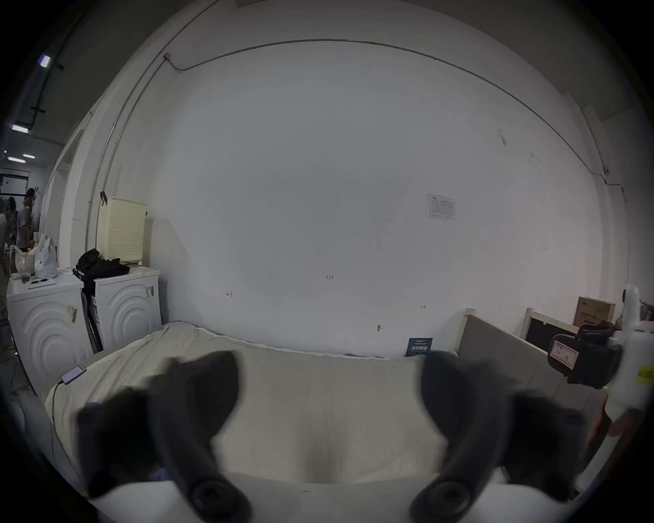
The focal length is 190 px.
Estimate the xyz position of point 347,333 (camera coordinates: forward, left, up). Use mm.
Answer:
(1136, -123, -438)

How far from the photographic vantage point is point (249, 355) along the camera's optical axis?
0.91m

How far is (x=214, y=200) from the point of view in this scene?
112.9 cm

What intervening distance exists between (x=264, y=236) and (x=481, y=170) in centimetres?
161.8

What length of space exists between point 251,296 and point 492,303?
1720mm

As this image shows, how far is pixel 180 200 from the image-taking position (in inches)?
45.09

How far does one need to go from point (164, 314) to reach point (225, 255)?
854 mm

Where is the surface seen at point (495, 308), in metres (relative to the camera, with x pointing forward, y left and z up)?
(1.083, -1.273, -0.350)

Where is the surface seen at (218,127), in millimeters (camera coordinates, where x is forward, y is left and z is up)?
(1089, 825, 1029)

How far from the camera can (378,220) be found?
1.09 metres

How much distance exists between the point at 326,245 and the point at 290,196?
364mm

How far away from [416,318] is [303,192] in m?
1.05

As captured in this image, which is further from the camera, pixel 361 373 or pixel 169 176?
pixel 169 176

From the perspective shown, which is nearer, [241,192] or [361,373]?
[361,373]

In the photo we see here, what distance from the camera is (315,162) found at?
108.4 cm

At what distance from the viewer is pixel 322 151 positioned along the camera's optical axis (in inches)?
42.39

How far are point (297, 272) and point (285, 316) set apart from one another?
0.951 feet

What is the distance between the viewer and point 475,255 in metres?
1.07

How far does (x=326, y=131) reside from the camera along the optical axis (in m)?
1.06

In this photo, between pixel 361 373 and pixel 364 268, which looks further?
pixel 364 268

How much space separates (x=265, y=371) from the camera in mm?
805
